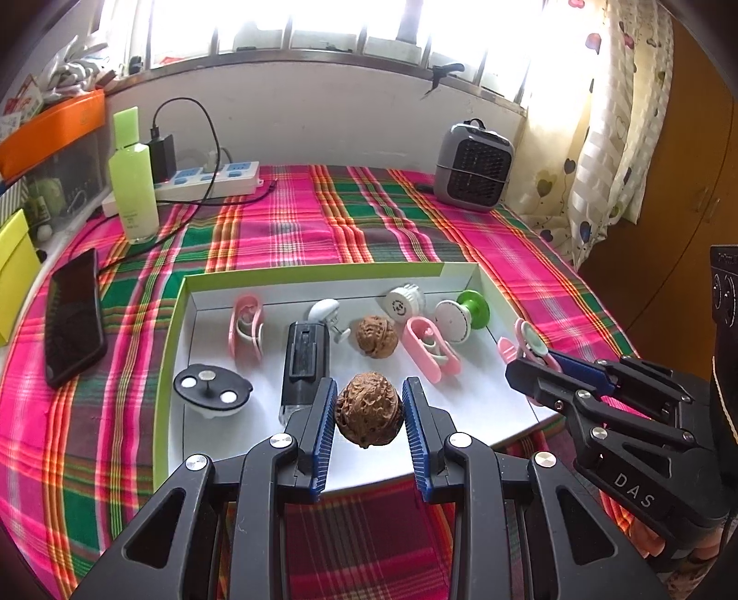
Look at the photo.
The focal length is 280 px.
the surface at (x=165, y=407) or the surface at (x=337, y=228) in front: the surface at (x=165, y=407)
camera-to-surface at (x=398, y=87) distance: 0.436 metres
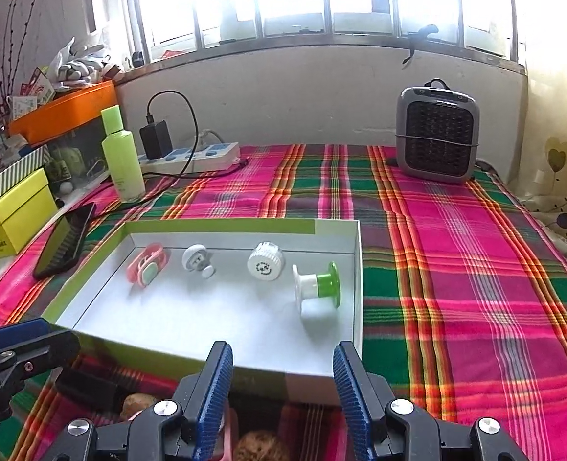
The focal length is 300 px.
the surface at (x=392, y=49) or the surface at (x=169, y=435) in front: the surface at (x=169, y=435)
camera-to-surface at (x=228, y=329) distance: 0.208 metres
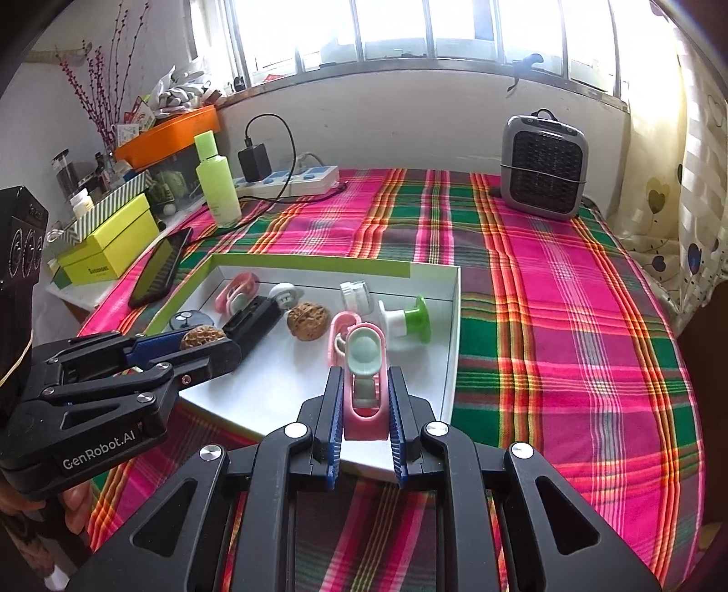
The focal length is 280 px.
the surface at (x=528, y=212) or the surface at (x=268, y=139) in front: the surface at (x=528, y=212)
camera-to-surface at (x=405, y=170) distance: 0.464 metres
